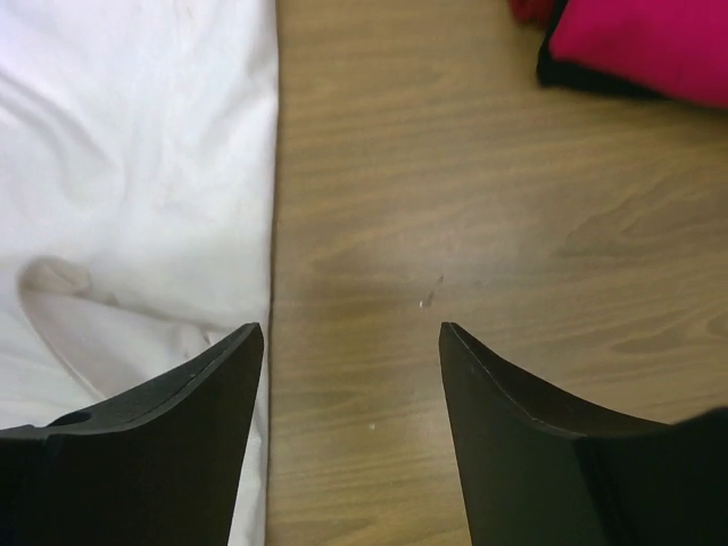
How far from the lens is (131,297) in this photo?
0.783ft

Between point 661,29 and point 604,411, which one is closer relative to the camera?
point 604,411

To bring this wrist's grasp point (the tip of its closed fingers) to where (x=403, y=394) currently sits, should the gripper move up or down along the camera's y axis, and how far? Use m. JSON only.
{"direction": "down", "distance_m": 0.046}

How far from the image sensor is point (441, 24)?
0.799 feet

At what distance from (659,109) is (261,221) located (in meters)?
0.232

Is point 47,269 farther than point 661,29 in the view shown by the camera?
Yes

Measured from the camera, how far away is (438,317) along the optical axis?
24.7 centimetres

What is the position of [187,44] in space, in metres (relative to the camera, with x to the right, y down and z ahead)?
(-0.097, -0.124, 0.237)

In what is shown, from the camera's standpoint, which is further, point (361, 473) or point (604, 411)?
point (361, 473)

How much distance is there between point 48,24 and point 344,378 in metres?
0.243

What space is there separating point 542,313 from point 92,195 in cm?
25.3

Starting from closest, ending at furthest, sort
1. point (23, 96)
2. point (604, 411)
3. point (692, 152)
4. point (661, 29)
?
point (604, 411) < point (661, 29) < point (23, 96) < point (692, 152)

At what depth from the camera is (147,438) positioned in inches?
2.90

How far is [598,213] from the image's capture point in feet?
0.819

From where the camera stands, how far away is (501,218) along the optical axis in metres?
0.247

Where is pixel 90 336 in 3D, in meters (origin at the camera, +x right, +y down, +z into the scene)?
(-0.149, 0.033, 0.238)

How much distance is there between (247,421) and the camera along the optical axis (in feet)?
0.431

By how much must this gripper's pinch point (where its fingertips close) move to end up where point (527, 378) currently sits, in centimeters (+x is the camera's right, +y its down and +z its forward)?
(4.1, 0.3, -5.3)

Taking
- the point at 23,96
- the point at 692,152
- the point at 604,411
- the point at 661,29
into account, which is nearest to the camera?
the point at 604,411

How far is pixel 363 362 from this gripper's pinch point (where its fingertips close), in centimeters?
10.1

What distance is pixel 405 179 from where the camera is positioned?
0.244m

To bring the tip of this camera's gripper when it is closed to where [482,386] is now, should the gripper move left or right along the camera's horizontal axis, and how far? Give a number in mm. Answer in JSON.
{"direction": "right", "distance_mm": 31}

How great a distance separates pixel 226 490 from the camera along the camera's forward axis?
4.45 inches

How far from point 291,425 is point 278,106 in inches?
6.83

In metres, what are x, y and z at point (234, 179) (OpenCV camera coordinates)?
(-0.071, -0.052, 0.239)

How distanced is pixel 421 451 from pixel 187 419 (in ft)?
0.609

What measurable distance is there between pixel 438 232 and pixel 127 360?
0.182m
